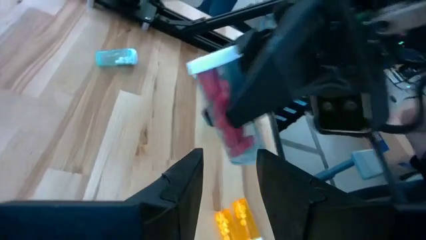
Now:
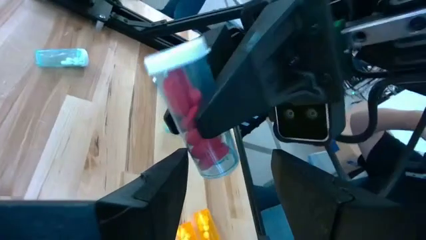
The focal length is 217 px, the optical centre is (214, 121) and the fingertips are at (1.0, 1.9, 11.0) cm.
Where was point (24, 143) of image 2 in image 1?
[90, 131]
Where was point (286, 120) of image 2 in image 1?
[324, 113]
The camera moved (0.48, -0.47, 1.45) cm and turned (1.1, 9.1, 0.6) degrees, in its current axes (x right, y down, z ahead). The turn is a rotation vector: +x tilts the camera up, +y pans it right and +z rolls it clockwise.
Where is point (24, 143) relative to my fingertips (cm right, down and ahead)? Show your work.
Match in image 1: (90, 131)
Lens distortion: small, but the shift is too small to rely on once the turn is undone
Depth ≈ 23.6 cm
Right of the camera ≈ -21.0 cm
Down from the camera ≈ 2.4 cm
From the fingertips = (right, down, depth) − fingertips = (-21.0, 2.4, 23.6) − (1.0, 1.9, 11.0) = (-22.0, 0.5, 12.6) cm
Would the fingertips close on that exact spot? no
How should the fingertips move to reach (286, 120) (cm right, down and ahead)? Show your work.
Match in image 1: (324, 113)
Lens distortion: small
Without the rotation = (324, 113) rotated by (-1.1, -9.1, -0.6) degrees = (283, 117)
Parallax in x = 283 − 286 = -3 px, too small to triangulate
Depth ≈ 14.3 cm
Right of the camera = (x − centre x) × depth ÷ focal length = (286 − 214) × 14.3 ÷ 217 = 4.7 cm
Down from the camera = (y − centre y) × depth ÷ focal length = (120 − 121) × 14.3 ÷ 217 = -0.1 cm
From the fingertips = (right, down, depth) − fingertips = (4.7, -0.1, 14.3) − (1.0, 1.9, 11.0) = (3.7, -2.0, 3.3) cm
Would the fingertips close on that exact spot? no
